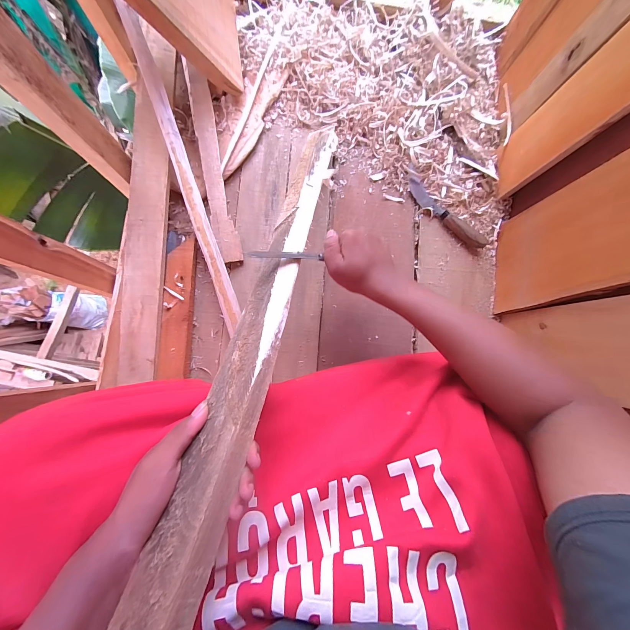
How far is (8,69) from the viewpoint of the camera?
0.305 meters

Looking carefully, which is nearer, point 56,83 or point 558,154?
point 56,83

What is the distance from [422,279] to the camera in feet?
1.786

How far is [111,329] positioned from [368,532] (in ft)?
1.548

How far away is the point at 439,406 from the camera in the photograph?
350mm

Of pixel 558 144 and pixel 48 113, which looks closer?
pixel 48 113

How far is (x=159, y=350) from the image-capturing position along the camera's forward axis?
47.1cm

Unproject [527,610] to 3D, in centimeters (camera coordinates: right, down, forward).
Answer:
(19.1, 26.5, 25.4)

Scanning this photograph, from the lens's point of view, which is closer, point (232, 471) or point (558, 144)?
point (232, 471)

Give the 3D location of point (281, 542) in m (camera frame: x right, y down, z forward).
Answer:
(-0.036, 0.250, 0.311)

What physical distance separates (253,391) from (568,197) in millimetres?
515

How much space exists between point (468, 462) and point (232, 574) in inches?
10.79

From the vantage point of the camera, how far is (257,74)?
0.562 m

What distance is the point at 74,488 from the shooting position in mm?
259

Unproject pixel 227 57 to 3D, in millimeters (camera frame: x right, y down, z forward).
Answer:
(-157, -461, 507)

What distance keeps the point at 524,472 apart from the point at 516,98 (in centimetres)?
64.4

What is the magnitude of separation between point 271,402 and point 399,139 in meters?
0.534

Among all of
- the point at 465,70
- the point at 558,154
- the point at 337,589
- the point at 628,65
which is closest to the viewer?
the point at 337,589

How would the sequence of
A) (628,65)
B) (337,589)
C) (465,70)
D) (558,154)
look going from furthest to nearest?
(465,70), (558,154), (628,65), (337,589)

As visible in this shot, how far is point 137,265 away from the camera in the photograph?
1.534 ft

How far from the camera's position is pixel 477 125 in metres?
0.584

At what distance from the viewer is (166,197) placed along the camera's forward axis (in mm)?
488

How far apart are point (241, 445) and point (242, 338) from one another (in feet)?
0.366
